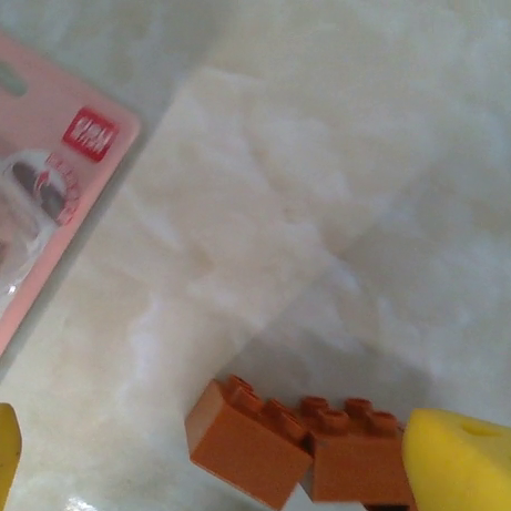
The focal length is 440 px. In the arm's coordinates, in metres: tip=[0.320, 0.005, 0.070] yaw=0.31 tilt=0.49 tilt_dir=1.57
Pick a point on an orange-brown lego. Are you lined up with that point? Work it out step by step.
Orange-brown lego: pixel (245, 440)
Spot straight below the gripper: (183, 368)
Offset right in the picture ≈ 0.015 m
Offset up in the picture ≈ -0.015 m
Picture right, in the arm's axes = (cos(yaw), sin(yaw)) = (cos(0.31), sin(0.31)) = (0.952, 0.305)
Picture up, in the arm's axes = (-sin(yaw), cos(yaw)) = (-0.305, 0.952)
Move = offset right · picture right + offset up · picture up = 0.015 · (0.952, 0.305) + (-0.015) · (-0.305, 0.952) = (0.019, -0.010) m
Target = tip + move = (0.320, 0.005) + (0.019, -0.010) = (0.339, -0.005) m
Length of the move = √(0.019² + (-0.010)²) = 0.021 m
Lined up (within 0.02 m)? 0.021 ≥ 0.02, so no
